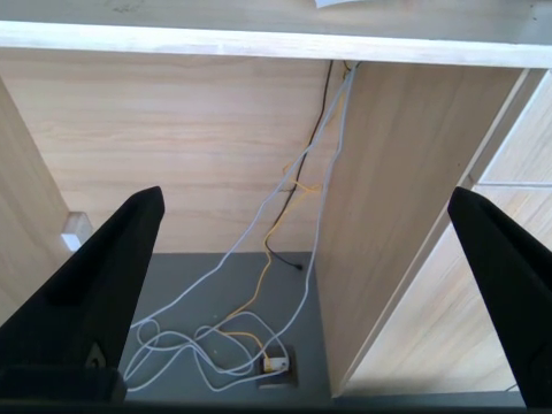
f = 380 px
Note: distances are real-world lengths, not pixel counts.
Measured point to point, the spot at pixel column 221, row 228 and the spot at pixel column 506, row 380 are 92 cm apart.
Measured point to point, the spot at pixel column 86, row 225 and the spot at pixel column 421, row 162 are 107 cm apart.
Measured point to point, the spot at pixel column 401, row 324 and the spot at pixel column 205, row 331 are 71 cm apart.
